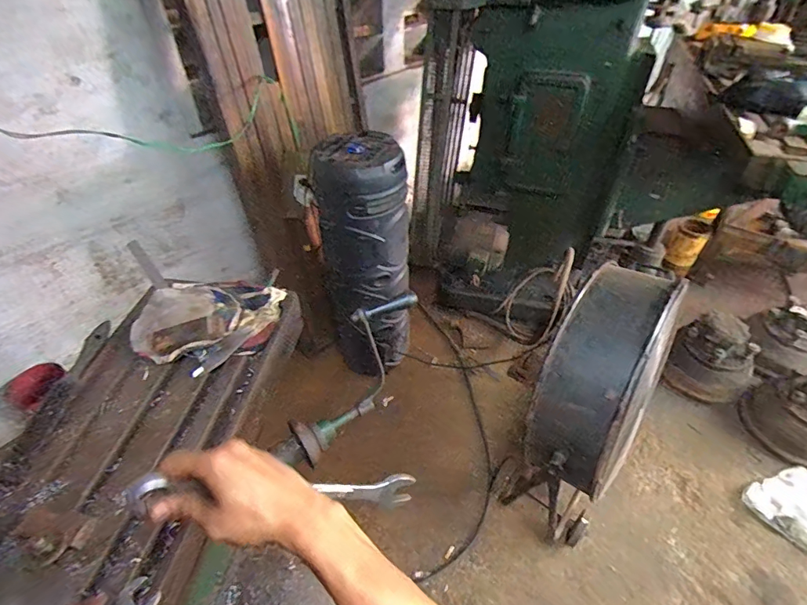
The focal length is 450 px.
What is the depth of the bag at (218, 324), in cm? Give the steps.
Edge pixels: (133, 322), (276, 322)
Physical size ≈ 23.1 cm
Size in pixels = 276 − 133 = 143 px
Distance = focal length × physical size ÷ size in pixels = 450 × 23.1 ÷ 143 = 72.7 cm
